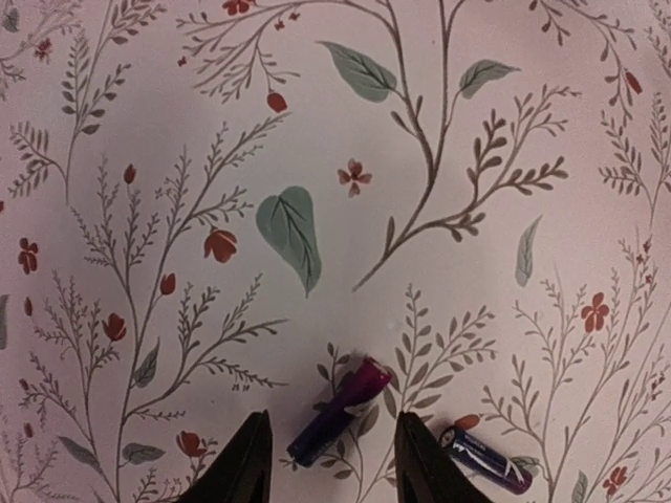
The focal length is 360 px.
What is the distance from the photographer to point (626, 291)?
0.106m

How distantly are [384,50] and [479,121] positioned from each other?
42 millimetres

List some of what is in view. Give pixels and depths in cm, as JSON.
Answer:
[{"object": "batteries", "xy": [341, 411], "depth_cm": 10.4}]

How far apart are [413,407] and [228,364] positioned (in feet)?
0.213

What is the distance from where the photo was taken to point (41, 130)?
0.123m

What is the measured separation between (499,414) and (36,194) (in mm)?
210

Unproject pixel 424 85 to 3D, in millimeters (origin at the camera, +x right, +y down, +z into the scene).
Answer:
(32, -55, 112)

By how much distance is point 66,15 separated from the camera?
124mm

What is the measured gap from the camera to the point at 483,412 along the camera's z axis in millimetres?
109

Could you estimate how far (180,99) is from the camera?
0.118 m

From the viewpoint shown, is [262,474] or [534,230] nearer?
[262,474]

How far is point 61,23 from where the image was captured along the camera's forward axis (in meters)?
0.124

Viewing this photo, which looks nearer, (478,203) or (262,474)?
(262,474)

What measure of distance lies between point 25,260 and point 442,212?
0.177 metres

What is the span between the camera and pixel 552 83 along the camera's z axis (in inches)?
4.31

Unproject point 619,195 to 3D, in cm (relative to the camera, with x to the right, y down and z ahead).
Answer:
(11.1, -2.0, 10.7)

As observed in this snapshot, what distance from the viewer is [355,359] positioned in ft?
0.368
